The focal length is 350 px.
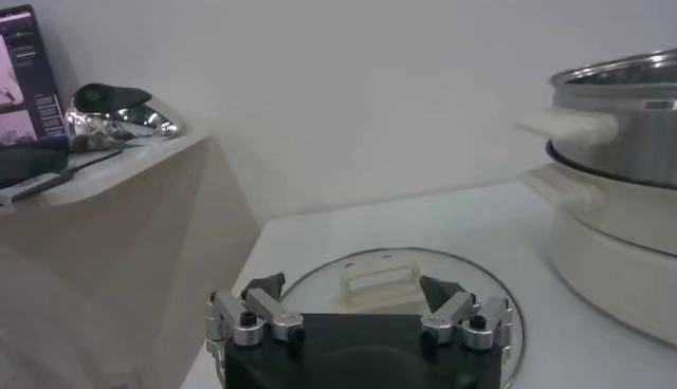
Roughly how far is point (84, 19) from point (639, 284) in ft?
2.777

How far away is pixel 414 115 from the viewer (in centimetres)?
64.4

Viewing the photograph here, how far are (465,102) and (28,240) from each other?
94.9 cm

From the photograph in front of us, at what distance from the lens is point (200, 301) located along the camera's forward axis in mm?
795

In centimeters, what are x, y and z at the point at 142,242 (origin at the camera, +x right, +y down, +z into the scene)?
(-42.5, 10.1, 74.3)

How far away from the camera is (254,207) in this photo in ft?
2.343

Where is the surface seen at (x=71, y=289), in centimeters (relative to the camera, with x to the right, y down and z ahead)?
(-61.2, 21.2, 78.4)

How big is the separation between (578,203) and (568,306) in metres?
0.126

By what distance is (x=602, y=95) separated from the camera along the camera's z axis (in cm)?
26.9

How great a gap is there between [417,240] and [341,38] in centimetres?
36.5

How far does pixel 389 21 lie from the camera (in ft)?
1.934

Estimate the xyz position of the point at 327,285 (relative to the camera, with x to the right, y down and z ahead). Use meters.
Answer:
(-0.017, 0.118, 0.458)

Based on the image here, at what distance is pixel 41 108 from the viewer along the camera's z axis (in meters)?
0.605

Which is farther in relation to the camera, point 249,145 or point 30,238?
point 30,238

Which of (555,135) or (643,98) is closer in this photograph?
(643,98)

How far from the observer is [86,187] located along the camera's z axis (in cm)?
36.5

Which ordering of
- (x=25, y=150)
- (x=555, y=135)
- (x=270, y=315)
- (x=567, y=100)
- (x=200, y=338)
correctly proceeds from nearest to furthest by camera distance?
(x=270, y=315) < (x=555, y=135) < (x=567, y=100) < (x=25, y=150) < (x=200, y=338)

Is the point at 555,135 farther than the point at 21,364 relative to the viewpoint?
No

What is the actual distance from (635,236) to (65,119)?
0.810 metres

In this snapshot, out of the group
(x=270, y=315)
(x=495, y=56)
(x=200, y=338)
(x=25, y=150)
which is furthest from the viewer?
(x=200, y=338)

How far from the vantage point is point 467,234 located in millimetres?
525

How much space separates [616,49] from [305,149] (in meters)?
0.572

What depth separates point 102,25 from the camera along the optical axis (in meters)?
0.596
